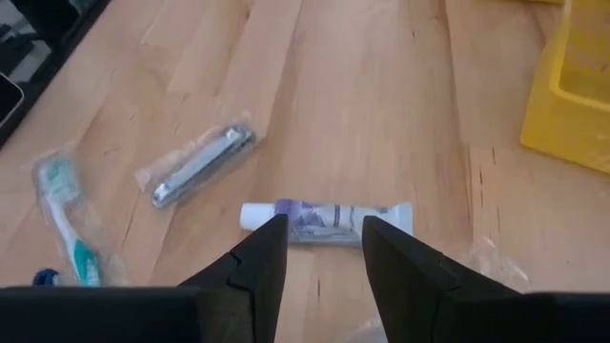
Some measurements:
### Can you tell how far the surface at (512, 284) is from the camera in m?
About 0.169 meters

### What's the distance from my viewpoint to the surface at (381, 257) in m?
About 0.086 meters

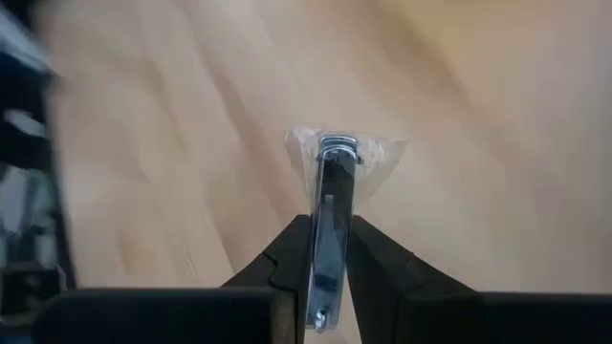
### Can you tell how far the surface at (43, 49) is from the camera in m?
About 0.358 meters

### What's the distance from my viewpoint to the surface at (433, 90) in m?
About 0.174 meters

